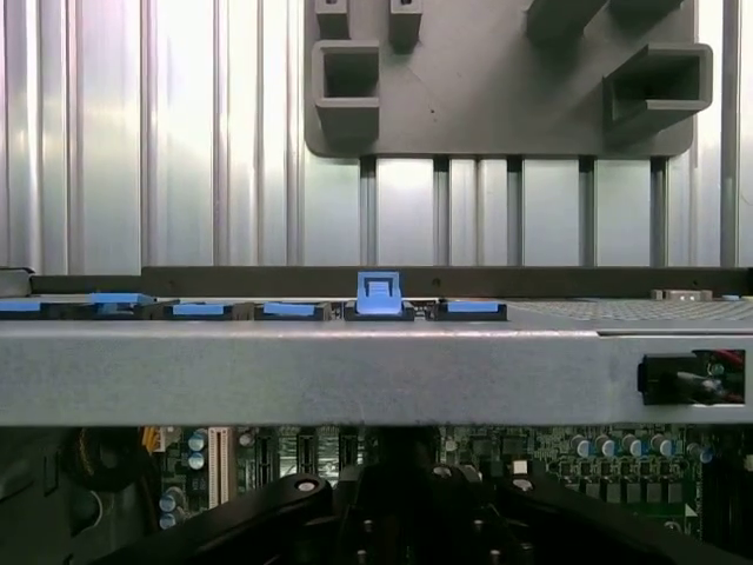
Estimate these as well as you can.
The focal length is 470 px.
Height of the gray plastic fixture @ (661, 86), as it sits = 4.5 cm
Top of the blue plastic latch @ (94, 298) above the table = 14.6 cm
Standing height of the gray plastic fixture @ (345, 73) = 4.3 cm
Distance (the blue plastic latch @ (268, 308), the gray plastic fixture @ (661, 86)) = 23.1 cm
